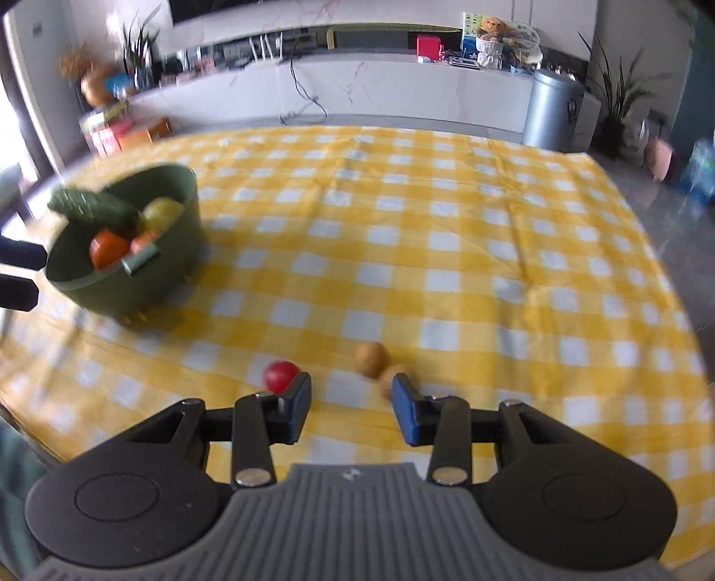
I need the width of the small brown round fruit at pixel 371,355. Reply in plain English. The small brown round fruit at pixel 371,355: about 25mm.
Where along the depth axis is the small brown round fruit at pixel 371,355, counting from the camera? Reply in plain English. Roughly 235mm.
Tell which is farther away: the green bowl at pixel 112,291 or the yellow-green fruit at pixel 162,212. Reply in plain English. Looks like the yellow-green fruit.
